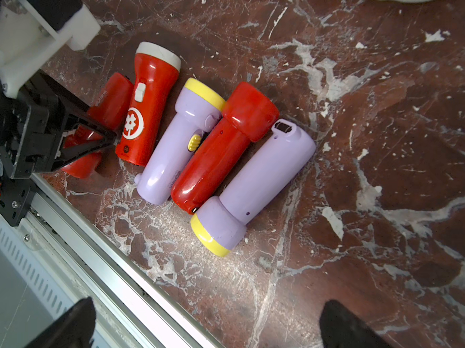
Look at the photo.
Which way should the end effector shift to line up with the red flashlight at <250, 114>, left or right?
Right
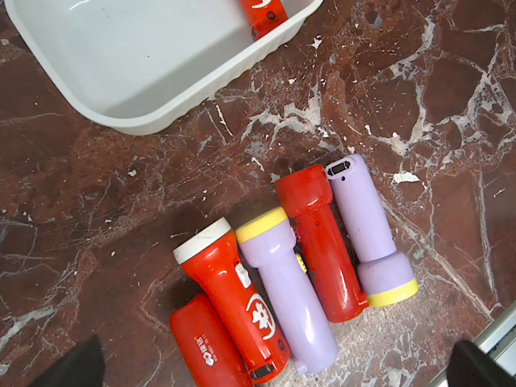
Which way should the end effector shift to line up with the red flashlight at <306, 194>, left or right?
Right
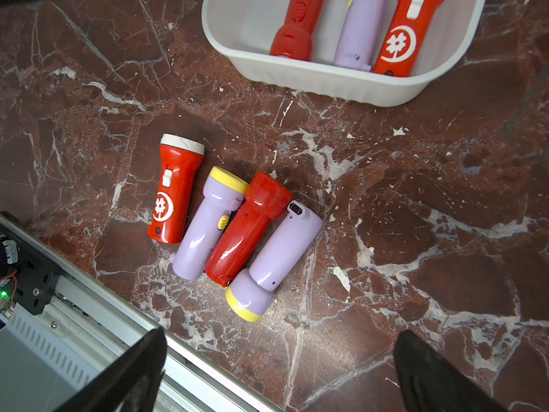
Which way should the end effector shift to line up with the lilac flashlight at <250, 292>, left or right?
Left
